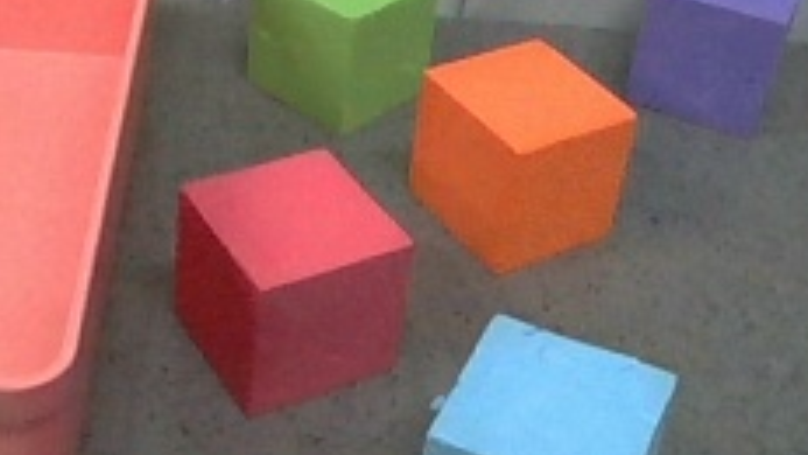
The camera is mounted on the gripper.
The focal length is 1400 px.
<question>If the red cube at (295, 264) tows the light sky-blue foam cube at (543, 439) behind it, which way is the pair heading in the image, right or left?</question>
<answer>left</answer>
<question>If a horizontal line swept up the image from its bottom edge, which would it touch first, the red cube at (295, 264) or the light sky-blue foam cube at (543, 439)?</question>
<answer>the light sky-blue foam cube</answer>
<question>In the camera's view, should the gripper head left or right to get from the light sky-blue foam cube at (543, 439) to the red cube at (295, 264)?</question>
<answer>left</answer>
